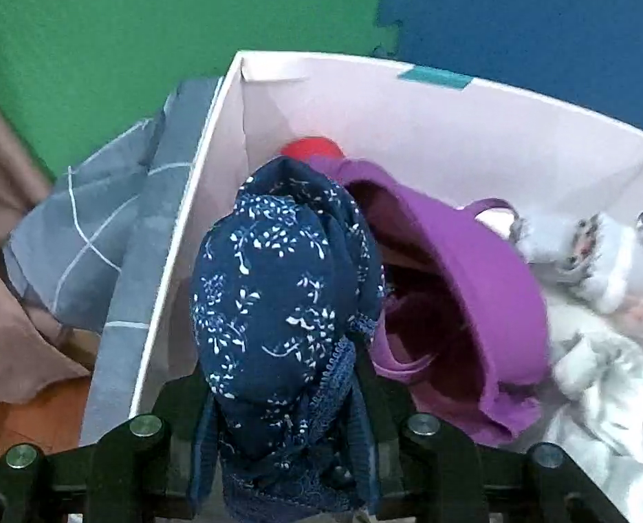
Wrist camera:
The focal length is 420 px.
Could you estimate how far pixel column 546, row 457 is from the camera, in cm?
Pixel column 546, row 457 sits about 6.8cm away.
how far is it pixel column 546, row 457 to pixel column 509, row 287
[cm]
Just about 9.1cm.
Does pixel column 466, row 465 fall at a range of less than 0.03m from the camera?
No
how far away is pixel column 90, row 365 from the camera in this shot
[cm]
60.0cm or so.
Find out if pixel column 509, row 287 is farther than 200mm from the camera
No
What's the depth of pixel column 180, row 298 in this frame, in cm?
Its depth is about 15.0cm.
